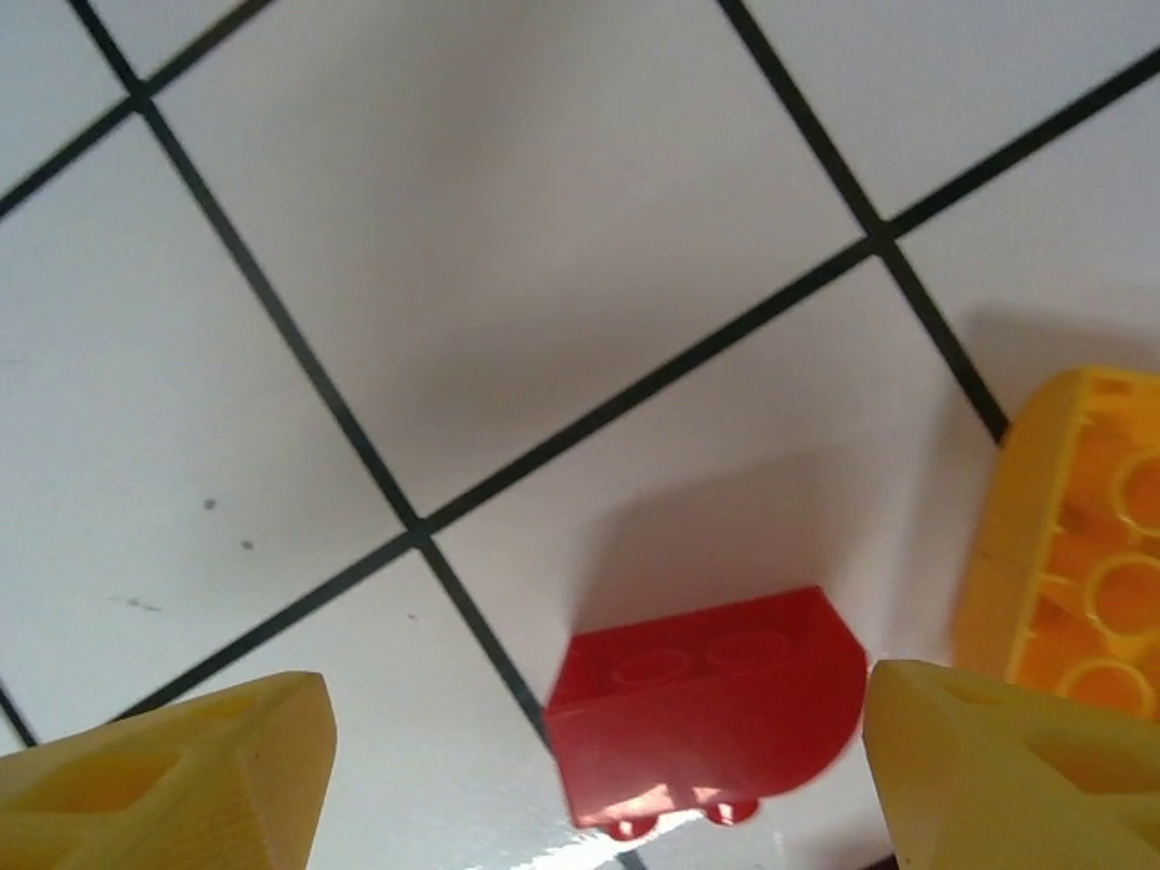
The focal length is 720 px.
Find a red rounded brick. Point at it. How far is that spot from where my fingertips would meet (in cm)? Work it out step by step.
Where the fingertips would meet: at (595, 706), depth: about 9.3 cm
Red rounded brick: at (707, 725), depth: about 10.9 cm
Ahead = object depth - fingertip depth = 10.9 - 9.3 = 1.6 cm
Right of the fingertips: about 1.8 cm
Down from the fingertips: about 0.9 cm
Distance = sqrt(ahead^2 + right^2 + down^2) = sqrt(1.6^2 + 1.8^2 + 0.9^2) = 2.6 cm
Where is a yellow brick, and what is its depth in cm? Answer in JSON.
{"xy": [1088, 562], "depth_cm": 11.0}
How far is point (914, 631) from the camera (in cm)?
12.9
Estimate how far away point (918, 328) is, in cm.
12.4
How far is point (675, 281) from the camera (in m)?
0.128
